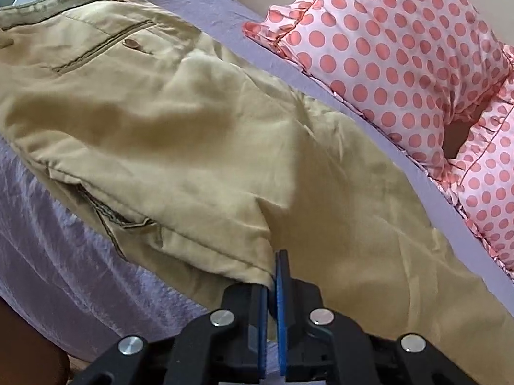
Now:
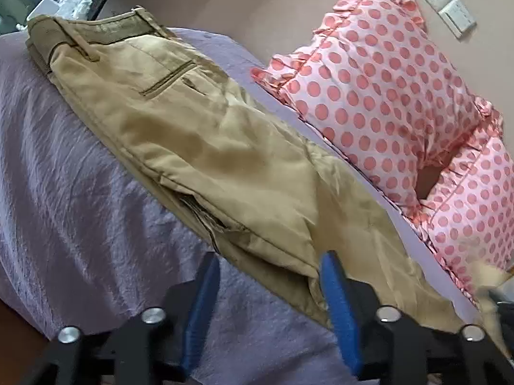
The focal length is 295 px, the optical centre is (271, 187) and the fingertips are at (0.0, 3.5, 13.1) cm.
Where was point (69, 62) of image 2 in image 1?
out of view
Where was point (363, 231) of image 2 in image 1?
[375, 201]
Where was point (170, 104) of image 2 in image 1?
[94, 74]
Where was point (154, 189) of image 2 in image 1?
[48, 185]
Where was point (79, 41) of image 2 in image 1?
out of view
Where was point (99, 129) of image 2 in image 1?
out of view
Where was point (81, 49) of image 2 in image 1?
out of view
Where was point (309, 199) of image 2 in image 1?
[283, 170]
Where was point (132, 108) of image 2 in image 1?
[25, 92]
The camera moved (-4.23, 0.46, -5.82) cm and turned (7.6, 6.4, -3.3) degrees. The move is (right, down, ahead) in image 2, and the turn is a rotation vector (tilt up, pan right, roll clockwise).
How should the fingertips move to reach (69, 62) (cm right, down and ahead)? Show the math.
Match in image 1: out of view, so can't triangulate
Depth by eye ≈ 12.5 cm
Right of the camera ≈ -11.3 cm
Down from the camera ≈ -7.0 cm
From the fingertips = (right, down, depth) − fingertips = (-11.3, -7.0, 12.5) − (0.0, 3.5, 13.1) = (-11.3, -10.5, -0.6) cm
Between the fingers? no
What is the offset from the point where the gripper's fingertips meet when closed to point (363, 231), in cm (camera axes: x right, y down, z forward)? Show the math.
Match in image 1: (375, 201)
Lens distortion: small
Corrected for the turn = (375, 201) rotated by (-7.6, -6.4, 3.3) degrees = (338, 245)
Parallax in x = 338 − 363 = -25 px
Pixels from centre = 338 − 271 = 67 px
Depth = (focal length × move right − pixels from centre × move ahead) / parallax = (295 × (-4.23) − 67 × (-5.82)) / (-25) = (-1247.85 − (-389.94)) / (-25) = -857.91 / (-25) = 34.3 cm
Right of the camera ≈ 11.3 cm
Down from the camera ≈ 5.3 cm
From the fingertips = (right, down, depth) − fingertips = (11.3, 5.3, 34.3) − (0.0, 3.5, 13.1) = (11.3, 1.8, 21.2) cm
Between the fingers? no
